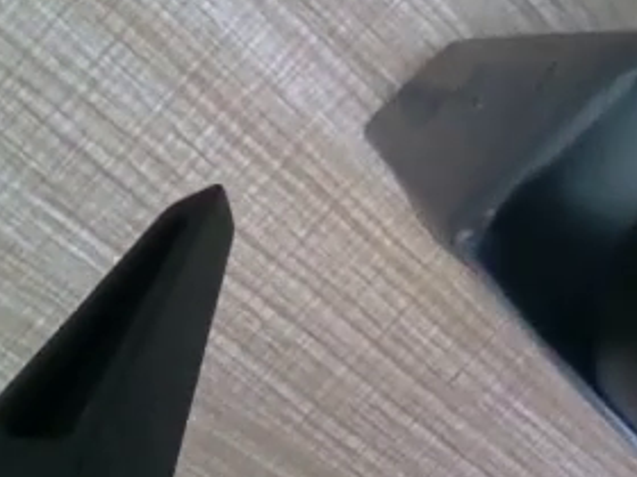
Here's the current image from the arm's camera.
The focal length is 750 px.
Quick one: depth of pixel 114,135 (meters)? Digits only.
0.176
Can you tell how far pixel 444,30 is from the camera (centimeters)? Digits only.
17.4
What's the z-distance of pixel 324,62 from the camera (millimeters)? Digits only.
175
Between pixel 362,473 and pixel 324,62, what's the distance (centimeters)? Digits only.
10.8
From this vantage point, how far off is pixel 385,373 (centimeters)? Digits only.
19.4
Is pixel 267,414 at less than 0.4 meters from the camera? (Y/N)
Y.
